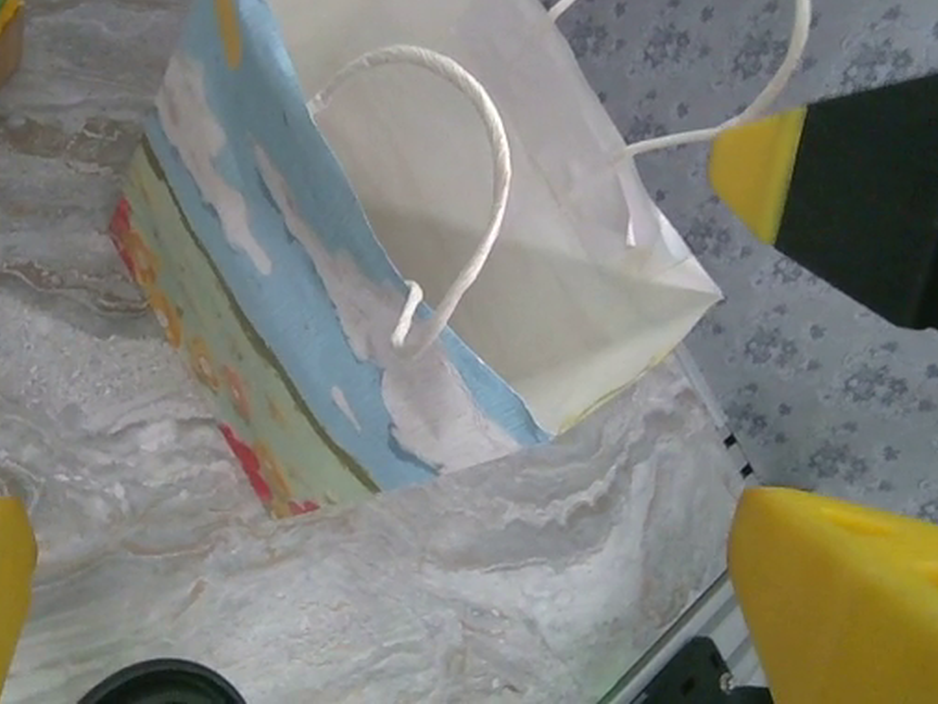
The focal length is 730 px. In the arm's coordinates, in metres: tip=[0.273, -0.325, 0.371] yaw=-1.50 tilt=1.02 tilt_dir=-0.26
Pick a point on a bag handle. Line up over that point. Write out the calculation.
Bag handle: pixel (677, 139)
Where the gripper would land: (60, 613)
Error right in the picture ≈ 0.158 m
Error up in the picture ≈ 0.157 m
Picture right, in the arm's axes = (cos(yaw), sin(yaw)) = (cos(-1.50), sin(-1.50)) = (0.071, -0.997)
Picture up, in the arm's axes = (-sin(yaw), cos(yaw)) = (0.997, 0.071)
Move = error right × picture right + error up × picture up = 0.158 × (0.071, -0.997) + 0.157 × (0.997, 0.071) = (0.168, -0.146) m
Goal = tip + move = (0.273, -0.325) + (0.168, -0.146) = (0.441, -0.471) m
Distance to move = √(0.168² + (-0.146)²) = 0.223 m
Already lined up (within 0.02 m)? 0.223 ≥ 0.02, so no
